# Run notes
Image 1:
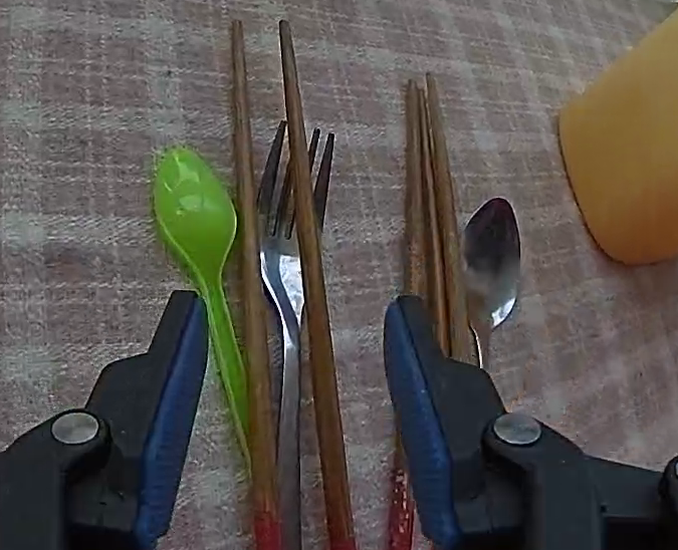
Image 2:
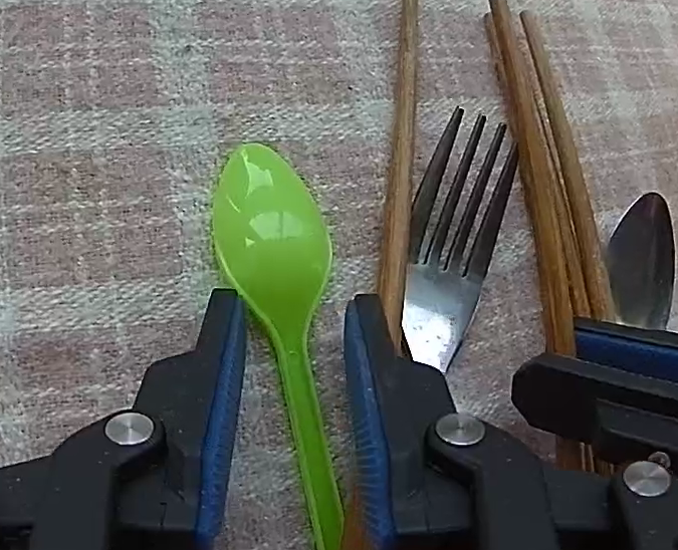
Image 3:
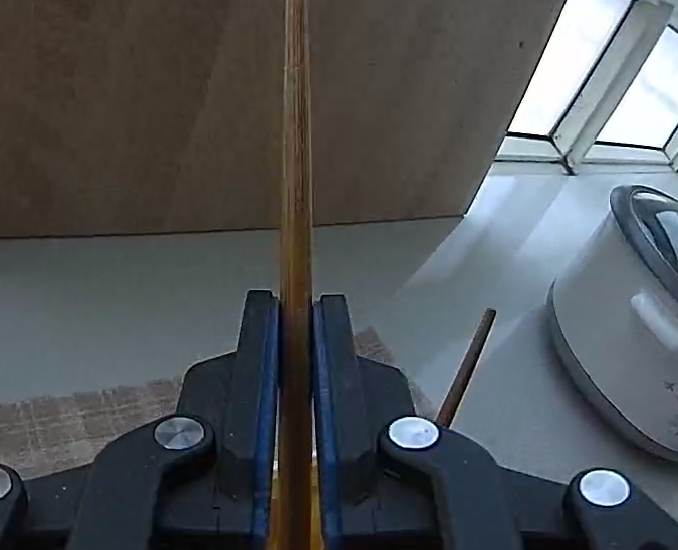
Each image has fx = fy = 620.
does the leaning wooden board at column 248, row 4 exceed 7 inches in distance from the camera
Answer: yep
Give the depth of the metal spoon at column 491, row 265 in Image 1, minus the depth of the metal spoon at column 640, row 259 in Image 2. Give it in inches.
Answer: 2.9 inches
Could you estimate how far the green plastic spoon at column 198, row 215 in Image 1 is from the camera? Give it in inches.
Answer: about 7.2 inches
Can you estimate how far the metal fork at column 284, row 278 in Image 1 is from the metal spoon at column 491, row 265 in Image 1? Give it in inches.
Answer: about 3.4 inches
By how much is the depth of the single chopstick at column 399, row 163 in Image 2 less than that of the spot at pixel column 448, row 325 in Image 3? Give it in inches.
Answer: 15.0 inches
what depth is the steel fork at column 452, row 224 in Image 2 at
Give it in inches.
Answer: about 6.1 inches
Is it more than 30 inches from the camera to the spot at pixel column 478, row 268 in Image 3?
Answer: nope
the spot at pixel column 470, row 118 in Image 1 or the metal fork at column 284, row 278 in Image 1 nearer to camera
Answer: the metal fork at column 284, row 278 in Image 1
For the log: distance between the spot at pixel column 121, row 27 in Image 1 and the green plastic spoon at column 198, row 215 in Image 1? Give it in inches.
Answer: about 3.1 inches
